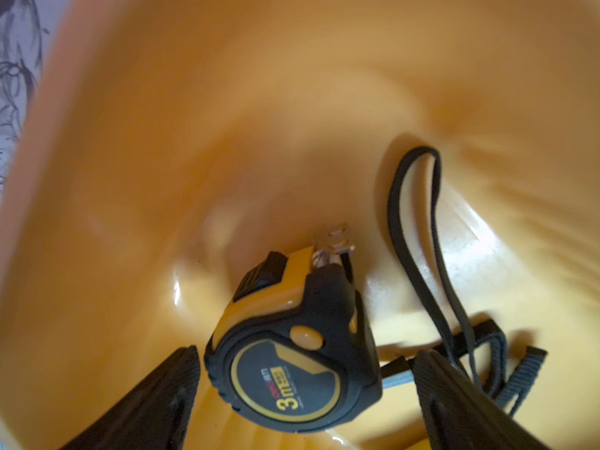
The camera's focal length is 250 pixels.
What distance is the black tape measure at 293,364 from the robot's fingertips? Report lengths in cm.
1.9 cm.

